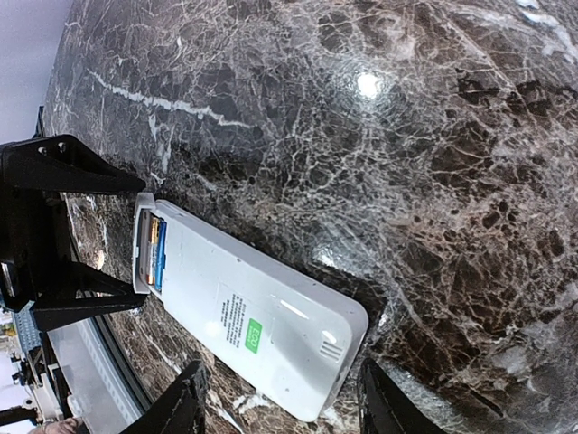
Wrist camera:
required lateral move for the green label	left
